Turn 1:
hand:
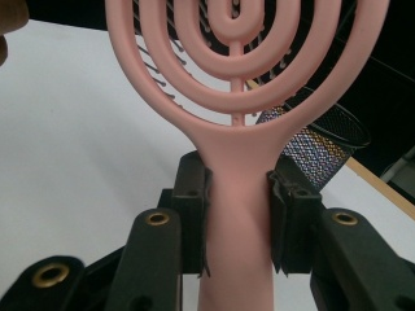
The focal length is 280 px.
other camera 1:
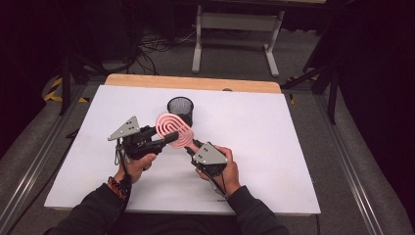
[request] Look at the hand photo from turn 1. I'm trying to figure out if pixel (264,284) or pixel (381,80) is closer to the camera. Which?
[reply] Pixel (264,284)
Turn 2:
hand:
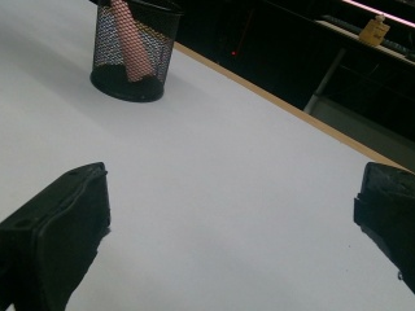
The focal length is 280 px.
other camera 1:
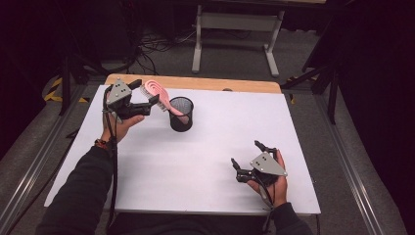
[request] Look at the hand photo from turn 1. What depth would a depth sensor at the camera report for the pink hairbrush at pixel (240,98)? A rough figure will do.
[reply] Roughly 7cm
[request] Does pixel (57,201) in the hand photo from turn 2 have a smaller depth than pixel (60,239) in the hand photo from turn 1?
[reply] Yes
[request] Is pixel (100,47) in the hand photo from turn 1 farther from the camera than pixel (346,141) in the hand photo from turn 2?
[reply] No
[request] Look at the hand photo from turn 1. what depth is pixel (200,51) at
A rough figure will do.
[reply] Roughly 7cm
